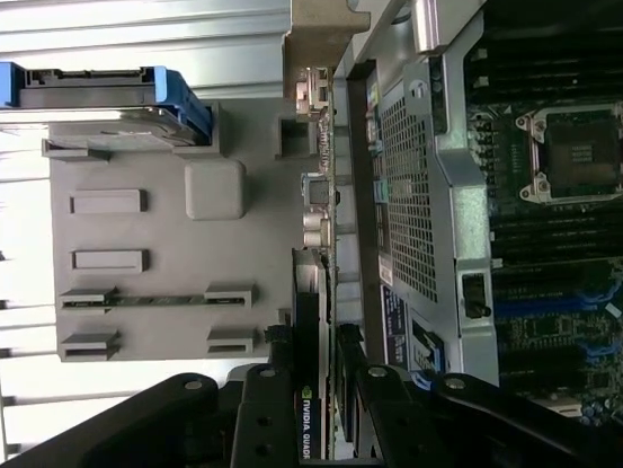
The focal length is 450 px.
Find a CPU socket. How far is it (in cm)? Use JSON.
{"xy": [580, 144], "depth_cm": 34.5}
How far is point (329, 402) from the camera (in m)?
0.141
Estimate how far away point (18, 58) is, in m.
0.358
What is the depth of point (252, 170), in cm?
35.5
